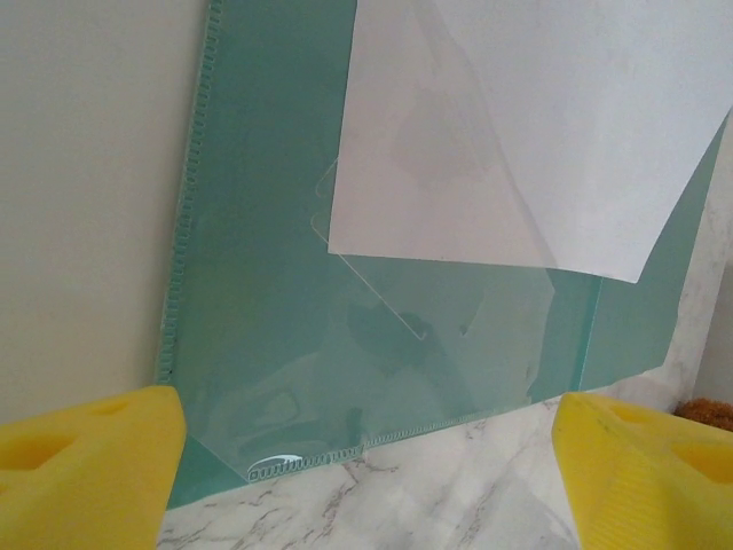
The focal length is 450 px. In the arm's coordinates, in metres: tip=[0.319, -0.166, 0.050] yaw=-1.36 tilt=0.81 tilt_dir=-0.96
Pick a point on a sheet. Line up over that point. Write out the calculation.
Sheet: at (538, 115)
Spot straight below the gripper: (272, 357)
Error right in the picture ~ 0.130 m
Error up in the picture ~ 0.073 m
Picture right, in the arm's axes = (cos(yaw), sin(yaw)) = (cos(-1.36), sin(-1.36)) = (0.209, -0.978)
Picture up, in the arm's axes = (-sin(yaw), cos(yaw)) = (0.978, 0.209)
Move = error right * picture right + error up * picture up = 0.130 * (0.209, -0.978) + 0.073 * (0.978, 0.209) = (0.099, -0.112) m
Target = tip + move = (0.319, -0.166) + (0.099, -0.112) = (0.418, -0.278) m
Distance to move = sqrt(0.099**2 + (-0.112)**2) = 0.149 m
Lined up before the move (within 0.02 m)? 0.149 >= 0.02, so no
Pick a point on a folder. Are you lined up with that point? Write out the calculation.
Folder: at (263, 229)
Spot straight below the gripper: (272, 357)
Error right in the picture ~ -0.001 m
Error up in the picture ~ 0.035 m
Picture right, in the arm's axes = (cos(yaw), sin(yaw)) = (cos(-1.36), sin(-1.36)) = (0.209, -0.978)
Picture up, in the arm's axes = (-sin(yaw), cos(yaw)) = (0.978, 0.209)
Move = error right * picture right + error up * picture up = -0.001 * (0.209, -0.978) + 0.035 * (0.978, 0.209) = (0.034, 0.008) m
Target = tip + move = (0.319, -0.166) + (0.034, 0.008) = (0.353, -0.158) m
Distance to move = sqrt(0.034**2 + 0.008**2) = 0.035 m
Lined up (within 0.02 m)? 0.035 >= 0.02, so no
